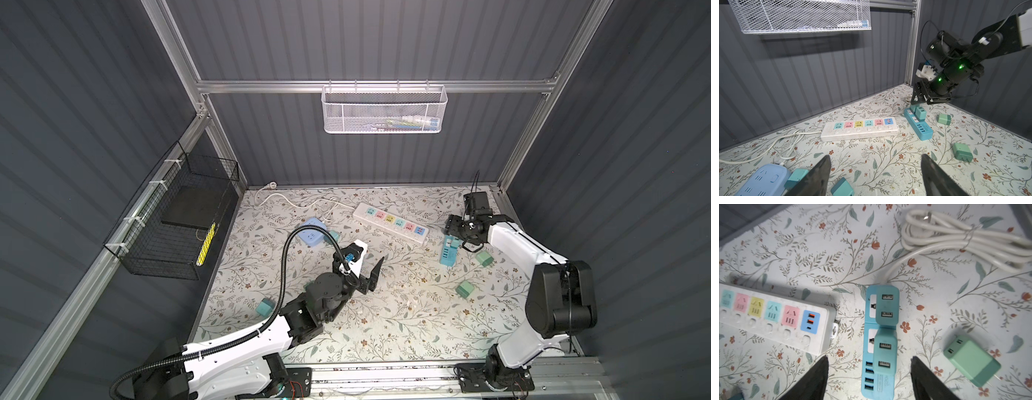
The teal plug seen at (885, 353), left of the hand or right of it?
Right.

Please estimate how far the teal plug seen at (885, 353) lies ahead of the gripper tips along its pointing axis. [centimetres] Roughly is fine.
2 centimetres.

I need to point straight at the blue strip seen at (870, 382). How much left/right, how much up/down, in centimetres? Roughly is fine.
0 centimetres right, 9 centimetres down.

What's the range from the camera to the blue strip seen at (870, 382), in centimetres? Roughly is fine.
16 centimetres.

